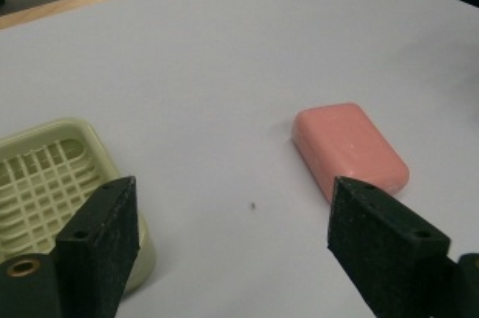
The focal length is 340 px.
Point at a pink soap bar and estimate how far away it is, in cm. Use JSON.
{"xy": [343, 147], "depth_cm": 22.9}
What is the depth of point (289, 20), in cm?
38.2
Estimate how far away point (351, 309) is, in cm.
19.0
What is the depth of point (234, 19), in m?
0.381
